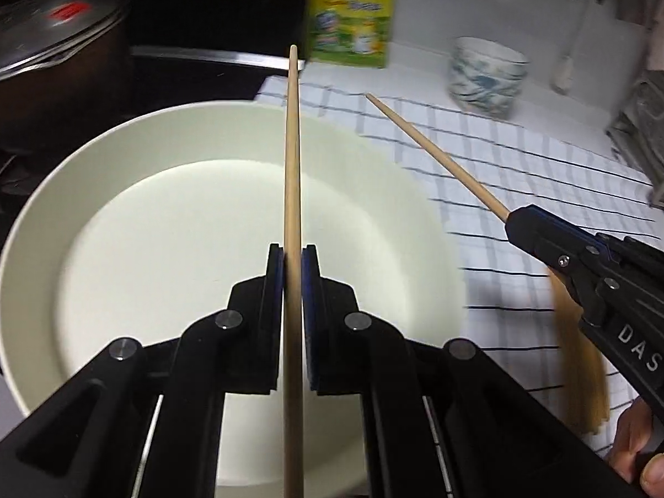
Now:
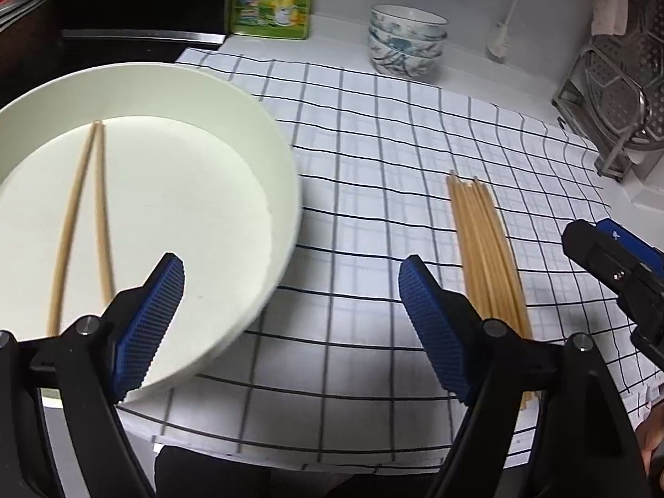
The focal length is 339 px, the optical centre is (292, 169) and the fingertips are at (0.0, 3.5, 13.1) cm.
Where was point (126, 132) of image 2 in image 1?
[228, 179]
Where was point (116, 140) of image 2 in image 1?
[217, 188]
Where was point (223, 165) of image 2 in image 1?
[346, 221]
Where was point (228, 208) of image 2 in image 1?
[361, 270]
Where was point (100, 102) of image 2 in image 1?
[193, 143]
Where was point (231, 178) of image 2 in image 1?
[357, 237]
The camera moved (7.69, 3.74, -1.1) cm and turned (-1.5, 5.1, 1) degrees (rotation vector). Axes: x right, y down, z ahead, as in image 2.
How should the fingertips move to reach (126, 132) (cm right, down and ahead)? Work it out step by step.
Match in image 1: (228, 179)
Lens distortion: too large to triangulate
Depth by eye ≈ 29.5 cm
Right of the camera ≈ -15.8 cm
Down from the camera ≈ -3.5 cm
Offset = (right, down, depth) - fingertips = (-15.8, -3.5, 29.5) - (0.0, 3.5, 13.1) = (-15.8, -7.0, 16.4) cm
Is that point where the fingertips would close? no
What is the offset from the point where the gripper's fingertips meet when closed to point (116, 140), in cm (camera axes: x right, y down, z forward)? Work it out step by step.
Match in image 1: (217, 188)
Lens distortion: too large to triangulate
Depth by eye ≈ 28.6 cm
Right of the camera ≈ -16.4 cm
Down from the camera ≈ -2.7 cm
Offset = (right, down, depth) - fingertips = (-16.4, -2.7, 28.6) - (0.0, 3.5, 13.1) = (-16.4, -6.2, 15.5) cm
Is that point where the fingertips would close? no
